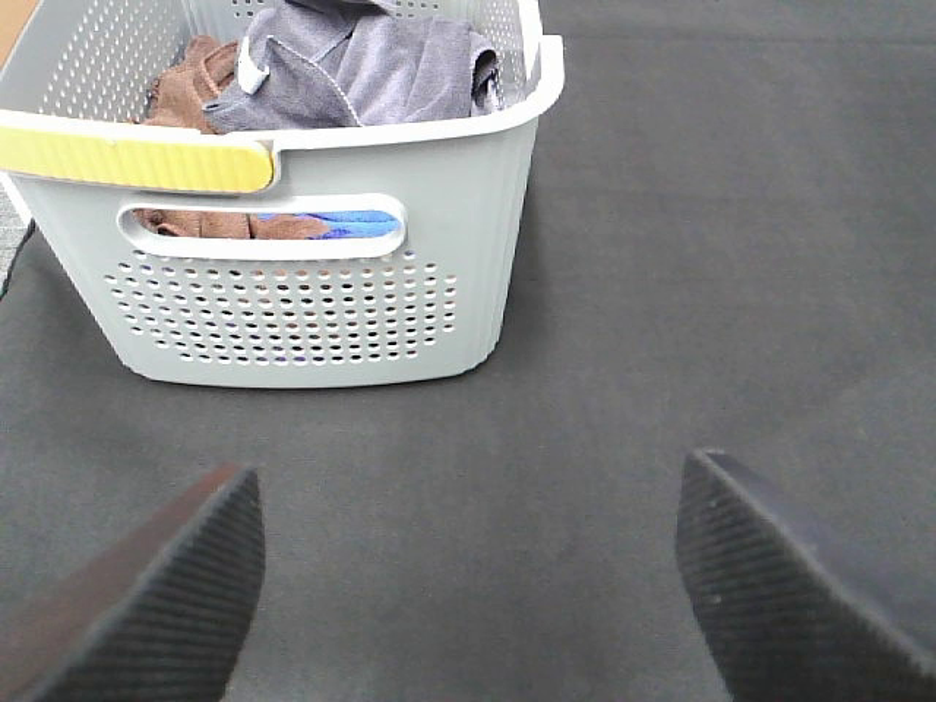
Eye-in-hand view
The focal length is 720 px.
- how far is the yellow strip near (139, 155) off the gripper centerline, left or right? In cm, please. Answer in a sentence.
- The left/right gap between the gripper fingers and the yellow strip near (139, 155) measures 12.3 cm left.
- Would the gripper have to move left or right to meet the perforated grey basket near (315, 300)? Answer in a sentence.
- The lateral correction needed for the perforated grey basket near (315, 300) is to the left.
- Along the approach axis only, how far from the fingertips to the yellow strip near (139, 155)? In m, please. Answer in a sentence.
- The gripper's remaining advance to be level with the yellow strip near (139, 155) is 0.184 m.
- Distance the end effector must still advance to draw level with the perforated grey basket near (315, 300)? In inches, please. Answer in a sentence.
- The perforated grey basket near (315, 300) lies ahead of the gripper tips, along the gripper axis, by 9.7 in.
